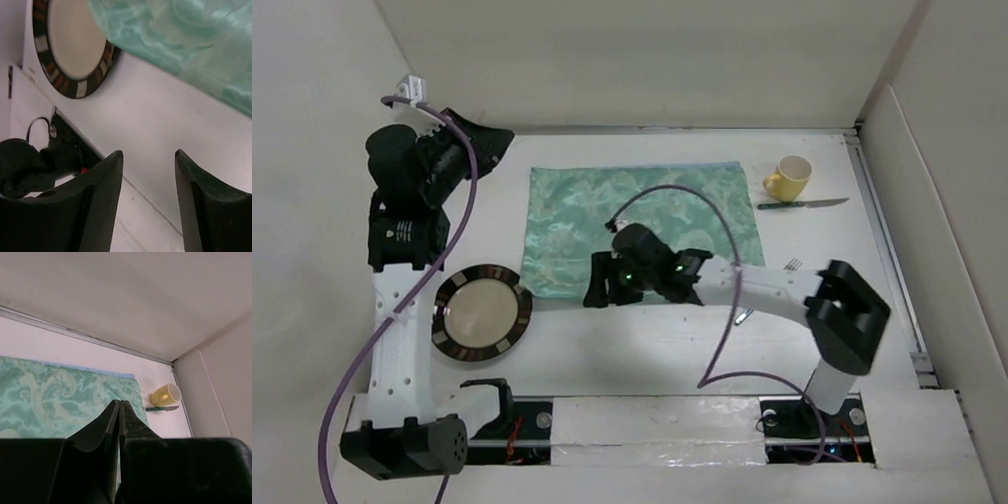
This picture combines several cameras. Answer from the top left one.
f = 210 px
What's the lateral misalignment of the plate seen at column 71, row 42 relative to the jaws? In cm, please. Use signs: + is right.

-13.1

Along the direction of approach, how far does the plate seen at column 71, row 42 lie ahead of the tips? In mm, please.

239

